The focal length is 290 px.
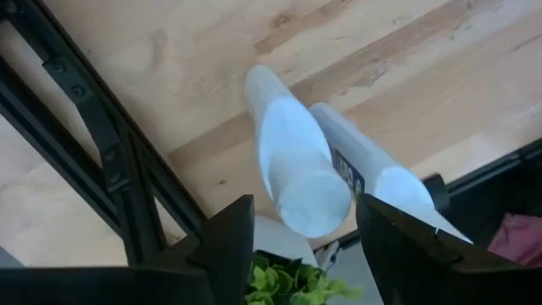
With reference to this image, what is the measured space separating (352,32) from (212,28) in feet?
0.406

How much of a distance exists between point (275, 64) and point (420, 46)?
14.0 cm

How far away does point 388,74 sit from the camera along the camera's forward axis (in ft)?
0.904

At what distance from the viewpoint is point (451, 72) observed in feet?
0.923

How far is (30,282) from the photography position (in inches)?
1.40

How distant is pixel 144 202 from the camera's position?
8.72 inches

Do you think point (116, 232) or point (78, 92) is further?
point (116, 232)

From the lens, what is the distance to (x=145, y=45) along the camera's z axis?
0.799 ft

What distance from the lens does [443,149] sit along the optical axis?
316 millimetres

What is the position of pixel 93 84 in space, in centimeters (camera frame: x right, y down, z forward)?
(-14.6, -5.6, 23.7)

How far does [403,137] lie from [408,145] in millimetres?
13

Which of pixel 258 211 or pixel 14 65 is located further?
pixel 258 211

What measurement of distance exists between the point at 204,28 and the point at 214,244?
0.725 feet

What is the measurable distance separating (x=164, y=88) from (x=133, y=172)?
0.265 feet

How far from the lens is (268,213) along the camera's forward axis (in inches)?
12.74

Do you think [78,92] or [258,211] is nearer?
[78,92]

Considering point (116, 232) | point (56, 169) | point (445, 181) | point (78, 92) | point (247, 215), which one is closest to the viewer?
point (247, 215)

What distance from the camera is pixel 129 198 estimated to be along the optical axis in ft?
0.723

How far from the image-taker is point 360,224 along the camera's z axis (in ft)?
0.334

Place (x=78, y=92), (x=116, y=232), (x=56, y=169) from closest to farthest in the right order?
(x=78, y=92), (x=56, y=169), (x=116, y=232)

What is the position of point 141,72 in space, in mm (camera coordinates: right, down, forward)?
(-113, -70, 252)

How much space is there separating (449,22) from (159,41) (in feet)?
0.863

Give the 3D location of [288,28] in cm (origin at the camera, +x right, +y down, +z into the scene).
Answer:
(1.6, -10.8, 25.0)
